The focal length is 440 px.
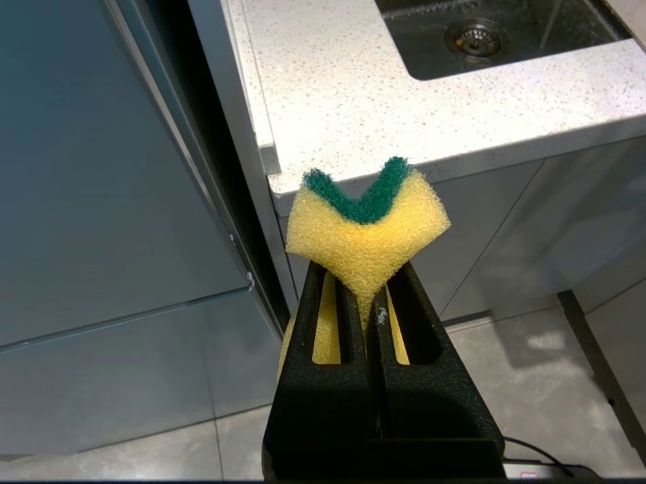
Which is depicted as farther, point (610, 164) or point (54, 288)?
point (610, 164)

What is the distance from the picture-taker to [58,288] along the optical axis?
38.4 cm

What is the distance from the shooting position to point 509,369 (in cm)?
104.0

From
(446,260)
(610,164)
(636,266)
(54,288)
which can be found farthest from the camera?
(636,266)

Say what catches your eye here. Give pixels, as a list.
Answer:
- sponge (366, 222)

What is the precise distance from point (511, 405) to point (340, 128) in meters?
0.856

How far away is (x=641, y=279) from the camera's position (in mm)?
897

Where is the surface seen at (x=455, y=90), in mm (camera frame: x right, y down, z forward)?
(137, -156, 455)

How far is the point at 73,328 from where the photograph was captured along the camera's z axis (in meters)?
0.458

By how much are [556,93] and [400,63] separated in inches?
6.35

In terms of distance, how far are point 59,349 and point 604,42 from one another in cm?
72.3

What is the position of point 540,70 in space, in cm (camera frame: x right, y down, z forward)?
(22.9, -18.0, 46.4)

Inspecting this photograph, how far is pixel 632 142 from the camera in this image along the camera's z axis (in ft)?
1.603

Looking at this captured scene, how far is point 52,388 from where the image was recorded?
0.604 m

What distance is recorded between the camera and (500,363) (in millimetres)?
1048

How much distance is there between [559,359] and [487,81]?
0.840 m

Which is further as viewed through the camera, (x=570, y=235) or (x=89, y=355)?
(x=570, y=235)

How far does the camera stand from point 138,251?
363 mm
